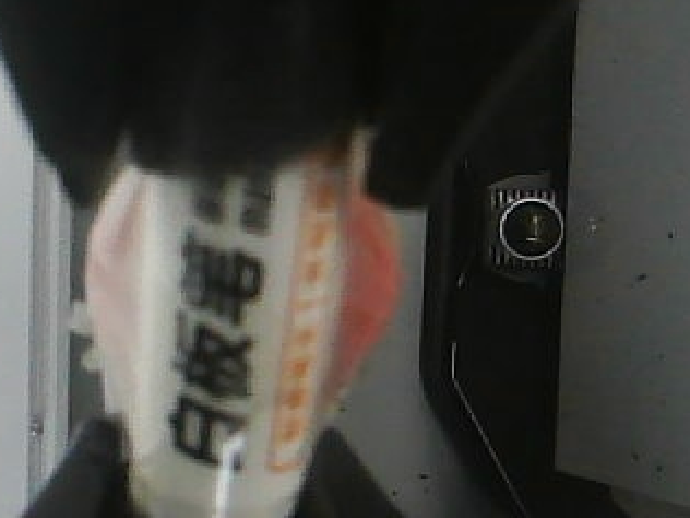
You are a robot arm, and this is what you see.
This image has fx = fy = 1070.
Which is the closer of the two, the spot at pixel [298, 331] or the spot at pixel [70, 416]?
spot at pixel [298, 331]
What's the as-the-crow-flies distance from the spot at pixel [418, 313] to the spot at pixel [647, 234]? Use meters. Digits only.
0.35
Is it the spot at pixel [418, 313] or the spot at pixel [677, 296] that's closer to the camera?
spot at pixel [677, 296]
In this photo, does the spot at pixel [1, 497] lie less than 0.2 m from the point the shot was taken from? Yes or no?
no
Which one is deeper in the image, the spot at pixel [112, 92] or the spot at pixel [647, 234]?
spot at pixel [647, 234]
